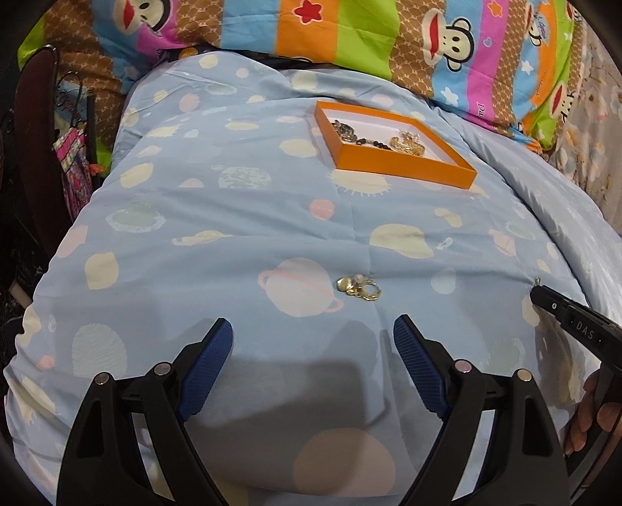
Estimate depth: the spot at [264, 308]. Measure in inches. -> ~5 in
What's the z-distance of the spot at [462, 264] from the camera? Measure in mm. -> ~174 mm
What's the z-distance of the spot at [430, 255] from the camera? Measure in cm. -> ~18 cm
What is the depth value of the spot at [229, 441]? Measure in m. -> ~0.08 m
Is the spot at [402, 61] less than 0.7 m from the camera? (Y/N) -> Y
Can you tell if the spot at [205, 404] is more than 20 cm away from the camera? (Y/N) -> N
